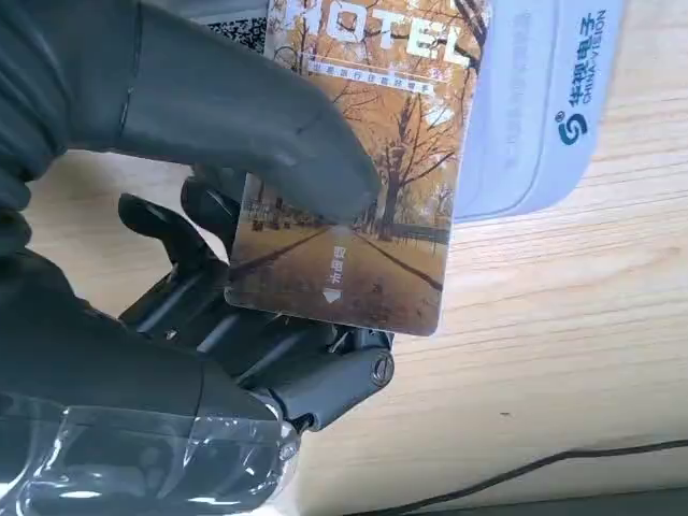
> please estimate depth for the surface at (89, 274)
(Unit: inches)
8.8 inches
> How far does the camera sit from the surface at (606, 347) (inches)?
9.4 inches
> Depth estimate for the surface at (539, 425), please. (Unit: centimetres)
28.7 centimetres
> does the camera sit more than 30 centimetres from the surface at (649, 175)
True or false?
false
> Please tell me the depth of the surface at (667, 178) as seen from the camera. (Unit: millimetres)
177 millimetres
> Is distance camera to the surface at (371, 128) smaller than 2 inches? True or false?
false
